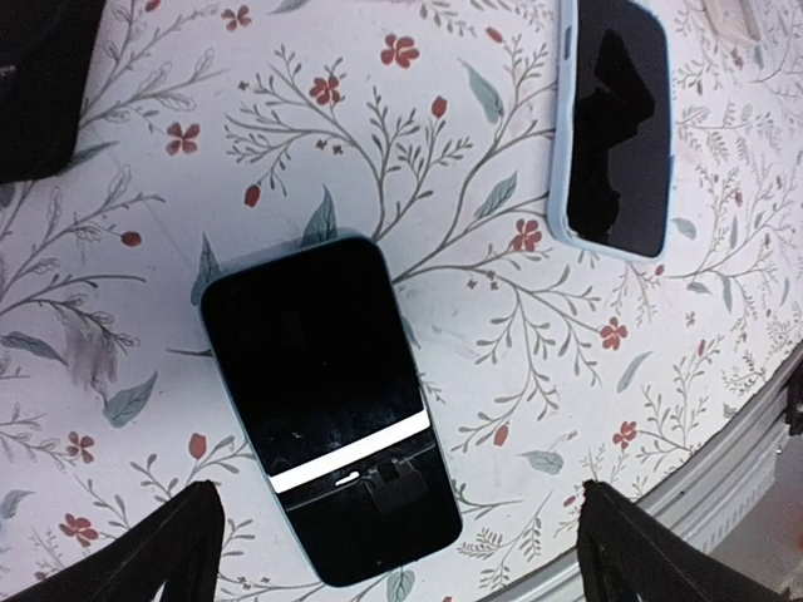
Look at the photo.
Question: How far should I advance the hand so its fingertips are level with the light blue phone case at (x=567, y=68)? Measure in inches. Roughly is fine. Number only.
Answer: 5

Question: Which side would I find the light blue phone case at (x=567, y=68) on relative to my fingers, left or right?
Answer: right

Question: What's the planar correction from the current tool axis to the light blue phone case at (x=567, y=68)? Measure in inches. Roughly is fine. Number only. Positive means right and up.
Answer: [3, 4]

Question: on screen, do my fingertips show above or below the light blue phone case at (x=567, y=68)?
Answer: below

